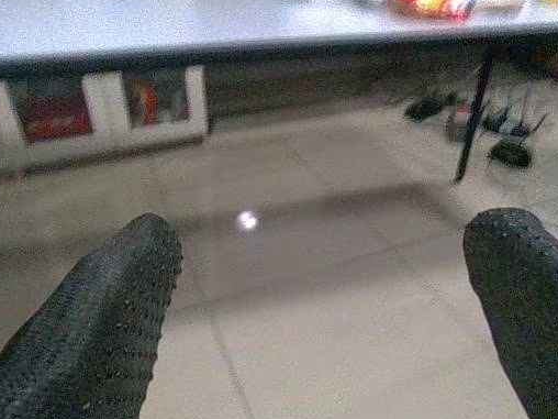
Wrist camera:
### Tell me if the surface at (238,396) is beyond 1.5 m from the camera. Answer yes or no.
no

### Depth of the surface at (519,261) from the viewer?
Depth: 0.078 m.

### depth of the surface at (92,277)
Close to 0.072 m.

### Roughly how far is the surface at (519,261) from the surface at (119,351) in the actual scene?
Somewhere around 0.069 m.

### Where along the depth axis is the surface at (512,341), counting from the camera?
Depth: 0.081 m.

### What distance is the surface at (119,351) from the camera at?
That's 0.071 m.

### Give me the depth of the surface at (531,282).
The depth is 0.074 m.

